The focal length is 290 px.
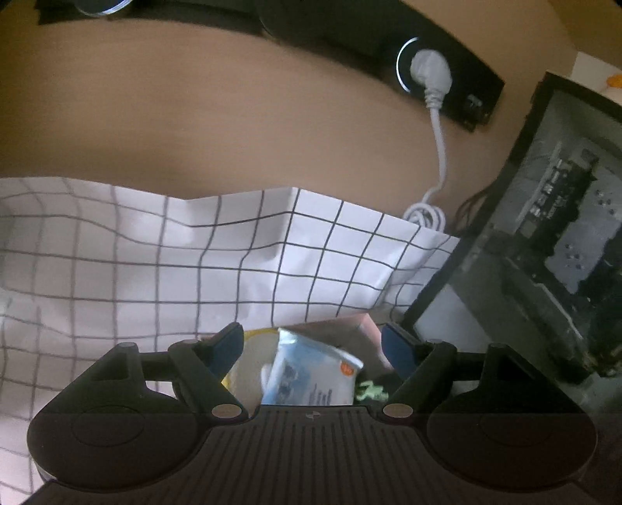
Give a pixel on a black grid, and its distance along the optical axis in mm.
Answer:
(155, 253), 265 mm

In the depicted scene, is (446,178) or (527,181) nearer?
(527,181)

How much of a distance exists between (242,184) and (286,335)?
0.153 m

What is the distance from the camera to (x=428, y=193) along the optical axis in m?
0.318

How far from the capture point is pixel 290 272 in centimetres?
35.6

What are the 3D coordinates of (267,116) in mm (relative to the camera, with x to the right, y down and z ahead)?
(-42, -135, 248)

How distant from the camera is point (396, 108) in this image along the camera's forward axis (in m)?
0.277

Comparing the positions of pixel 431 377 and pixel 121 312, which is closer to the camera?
pixel 431 377

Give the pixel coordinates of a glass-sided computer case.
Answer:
(544,232)

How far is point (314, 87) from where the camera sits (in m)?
0.242

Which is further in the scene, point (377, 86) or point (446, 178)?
point (446, 178)

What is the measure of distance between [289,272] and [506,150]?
0.365 m

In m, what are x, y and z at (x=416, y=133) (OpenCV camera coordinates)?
(0.122, -0.148, 0.303)

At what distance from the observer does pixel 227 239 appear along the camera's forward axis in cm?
28.1

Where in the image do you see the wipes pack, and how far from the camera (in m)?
[311,368], 0.238 m

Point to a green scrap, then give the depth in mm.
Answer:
(371,390), 245 mm

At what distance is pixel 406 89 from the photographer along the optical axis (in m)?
0.226

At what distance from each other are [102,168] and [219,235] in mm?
139

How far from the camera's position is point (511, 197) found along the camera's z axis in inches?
10.50

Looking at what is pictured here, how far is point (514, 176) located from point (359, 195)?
0.187 m

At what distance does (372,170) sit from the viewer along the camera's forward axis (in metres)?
0.318

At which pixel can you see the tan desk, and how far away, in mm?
(233,116), 237 mm
